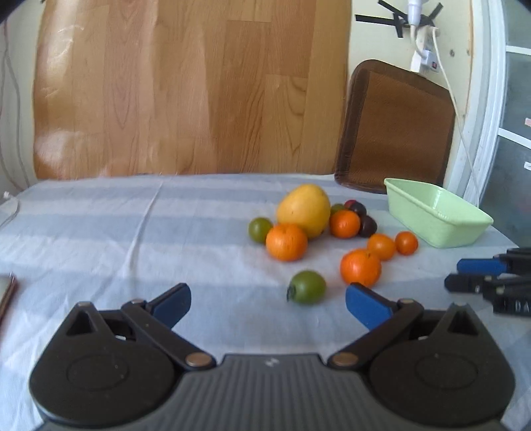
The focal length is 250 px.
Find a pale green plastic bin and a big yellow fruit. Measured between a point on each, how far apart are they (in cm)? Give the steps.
Pale green plastic bin: at (443, 219), depth ≈ 26.8 cm
Big yellow fruit: at (307, 205), depth ≈ 25.8 cm
Difference across the image ≈ 18.8 cm
Depth difference = 26.8 − 25.8 = 1.0 cm
Straight-line distance = √(difference across the image² + depth difference²) = √(18.8² + 1.0²) = 18.8 cm
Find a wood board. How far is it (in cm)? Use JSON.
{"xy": [168, 87], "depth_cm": 41.7}
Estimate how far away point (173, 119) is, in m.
0.452
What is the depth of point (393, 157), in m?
0.560
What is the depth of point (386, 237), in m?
0.262
